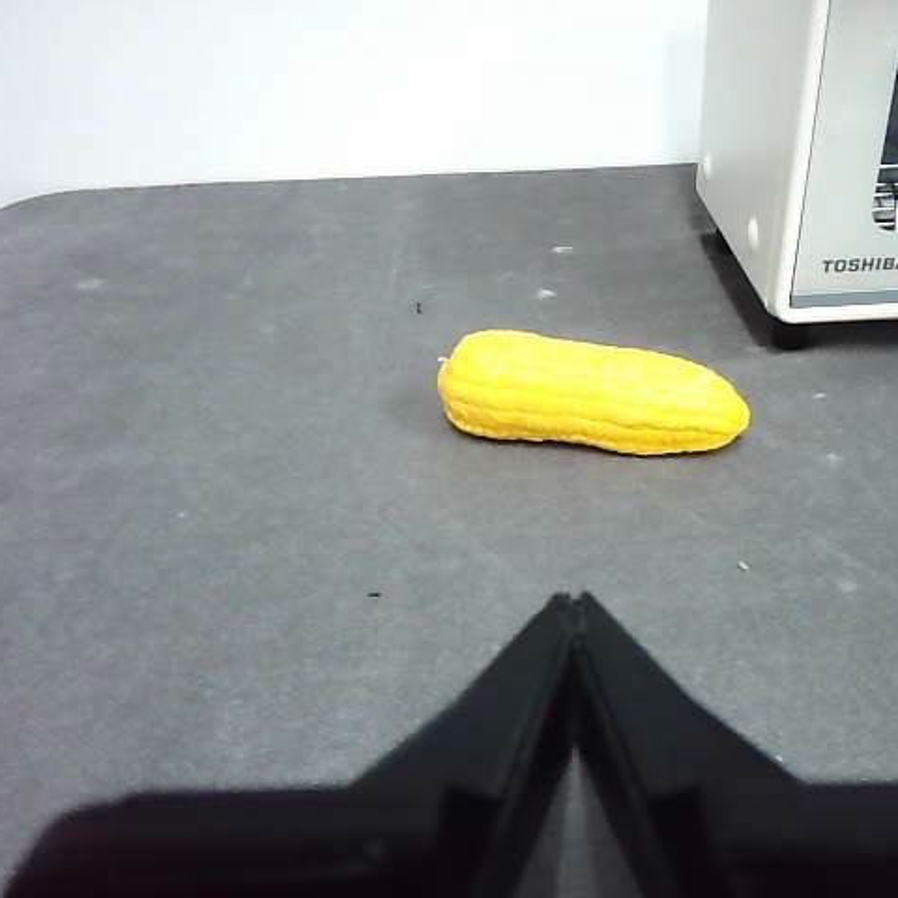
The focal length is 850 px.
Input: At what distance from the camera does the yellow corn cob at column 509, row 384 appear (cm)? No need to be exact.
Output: Close to 36 centimetres.
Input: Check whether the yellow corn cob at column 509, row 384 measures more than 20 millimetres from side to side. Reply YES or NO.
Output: YES.
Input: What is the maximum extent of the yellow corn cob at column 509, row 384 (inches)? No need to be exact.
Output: 5 inches end to end.
